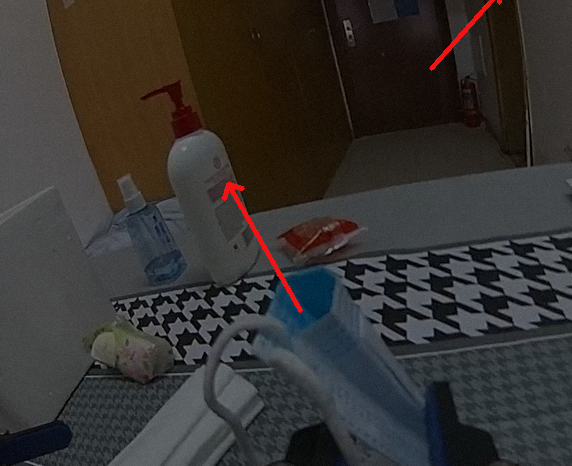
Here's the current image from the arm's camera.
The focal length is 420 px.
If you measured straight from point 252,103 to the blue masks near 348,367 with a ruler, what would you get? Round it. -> 189 centimetres
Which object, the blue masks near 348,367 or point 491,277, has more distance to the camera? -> Point 491,277
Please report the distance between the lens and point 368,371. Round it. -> 10 centimetres
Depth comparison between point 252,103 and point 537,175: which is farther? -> Point 252,103
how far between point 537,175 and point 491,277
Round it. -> 21 centimetres
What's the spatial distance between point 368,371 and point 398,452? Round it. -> 2 centimetres
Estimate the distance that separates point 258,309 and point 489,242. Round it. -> 21 centimetres
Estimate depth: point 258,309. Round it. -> 36 centimetres
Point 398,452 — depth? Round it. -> 10 centimetres
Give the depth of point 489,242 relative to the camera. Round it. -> 33 centimetres
